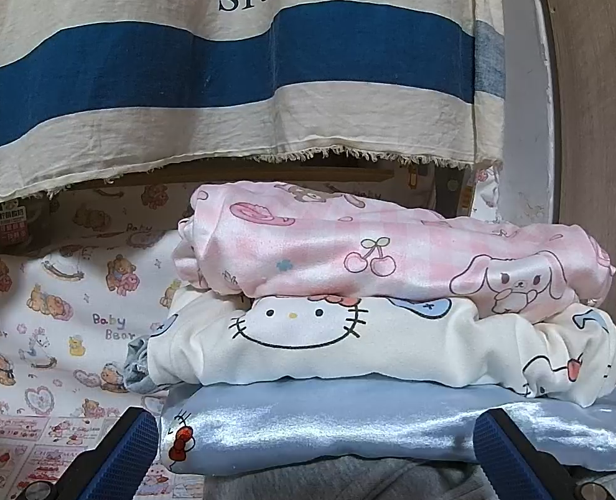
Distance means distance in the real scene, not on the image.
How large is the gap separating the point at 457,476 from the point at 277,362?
0.089 metres

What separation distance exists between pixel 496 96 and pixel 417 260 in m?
0.208

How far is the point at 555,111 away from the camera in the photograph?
35.3cm

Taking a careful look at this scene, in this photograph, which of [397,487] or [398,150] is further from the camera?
[398,150]

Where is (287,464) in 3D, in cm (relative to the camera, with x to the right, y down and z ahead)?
(-0.9, 8.6, 13.6)

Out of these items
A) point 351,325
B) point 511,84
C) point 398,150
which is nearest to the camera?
point 351,325

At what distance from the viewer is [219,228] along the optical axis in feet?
0.579

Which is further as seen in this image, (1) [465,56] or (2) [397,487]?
(1) [465,56]

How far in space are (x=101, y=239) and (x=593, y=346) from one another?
354 mm

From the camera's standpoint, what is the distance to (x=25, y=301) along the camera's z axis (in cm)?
27.2

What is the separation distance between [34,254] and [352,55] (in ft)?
1.007

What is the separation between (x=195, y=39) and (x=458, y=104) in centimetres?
22.3

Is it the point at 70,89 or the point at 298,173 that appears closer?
the point at 70,89

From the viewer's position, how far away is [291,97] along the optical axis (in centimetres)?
26.6

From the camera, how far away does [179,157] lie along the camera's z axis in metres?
0.291

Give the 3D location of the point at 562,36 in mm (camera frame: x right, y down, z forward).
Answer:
(285, -259, 317)

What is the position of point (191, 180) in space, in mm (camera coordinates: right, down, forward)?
(-126, -78, 399)

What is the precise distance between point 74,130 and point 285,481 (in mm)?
241

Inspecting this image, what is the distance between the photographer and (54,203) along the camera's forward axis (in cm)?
35.9

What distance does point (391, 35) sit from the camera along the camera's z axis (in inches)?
9.74

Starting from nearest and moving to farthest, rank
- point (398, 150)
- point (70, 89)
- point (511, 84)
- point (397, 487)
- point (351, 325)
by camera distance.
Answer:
point (397, 487) < point (351, 325) < point (70, 89) < point (398, 150) < point (511, 84)

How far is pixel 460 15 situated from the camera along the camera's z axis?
0.856 feet

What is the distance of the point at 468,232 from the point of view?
179mm
